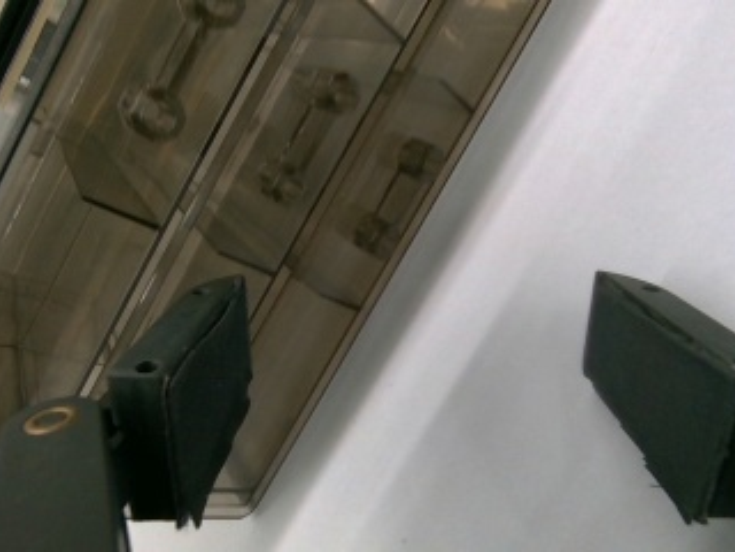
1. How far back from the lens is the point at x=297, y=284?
6 inches
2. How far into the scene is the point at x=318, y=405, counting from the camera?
6 inches
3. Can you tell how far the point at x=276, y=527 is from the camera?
6 inches
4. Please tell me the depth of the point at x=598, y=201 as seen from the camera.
5 inches
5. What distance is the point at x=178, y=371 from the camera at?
3 inches
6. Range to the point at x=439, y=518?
5 inches
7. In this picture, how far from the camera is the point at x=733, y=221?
4 inches
